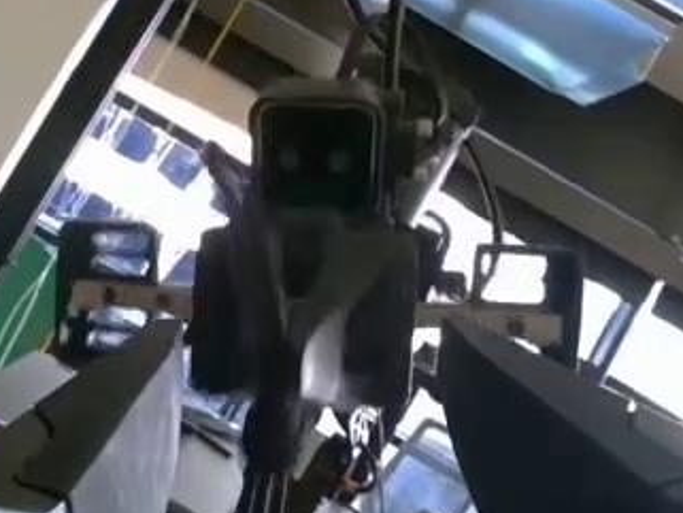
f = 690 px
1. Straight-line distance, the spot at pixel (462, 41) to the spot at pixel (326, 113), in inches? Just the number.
149.8
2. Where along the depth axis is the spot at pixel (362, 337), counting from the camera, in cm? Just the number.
21.7
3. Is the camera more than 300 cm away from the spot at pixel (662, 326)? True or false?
true
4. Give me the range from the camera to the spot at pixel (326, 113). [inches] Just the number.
9.8
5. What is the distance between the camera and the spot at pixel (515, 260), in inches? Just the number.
9.4
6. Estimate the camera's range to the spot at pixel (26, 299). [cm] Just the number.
277.7
